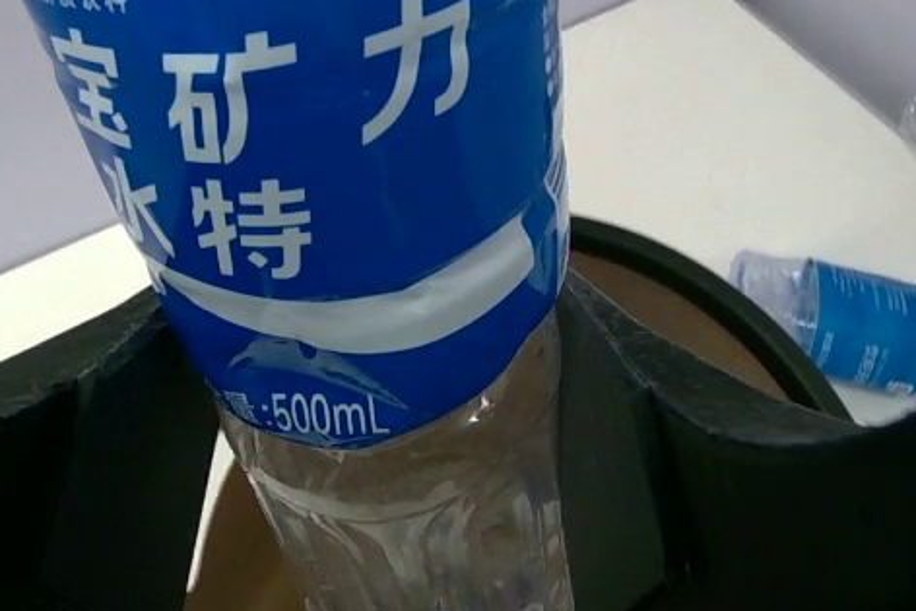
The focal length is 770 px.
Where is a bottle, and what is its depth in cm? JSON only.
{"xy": [878, 332], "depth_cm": 42.2}
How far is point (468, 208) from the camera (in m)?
0.094
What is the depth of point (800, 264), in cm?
46.7
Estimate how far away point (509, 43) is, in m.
0.089
